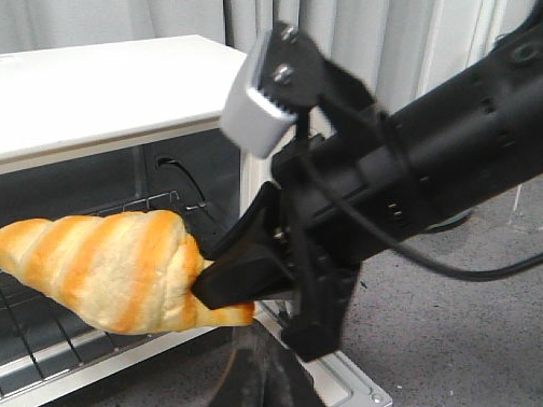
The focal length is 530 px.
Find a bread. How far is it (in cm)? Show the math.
Location: (124, 269)
Endpoints: (117, 215), (124, 333)
Apparent span = sqrt((124 - 117)**2 + (333 - 215)**2) = 118 px
Actual span ~ 6.5 cm
Depth = focal length * actual span / apparent span = 530 * 6.5 / 118 = 29.2 cm
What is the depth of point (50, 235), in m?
0.30
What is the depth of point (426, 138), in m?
0.21
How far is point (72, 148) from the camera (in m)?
0.30
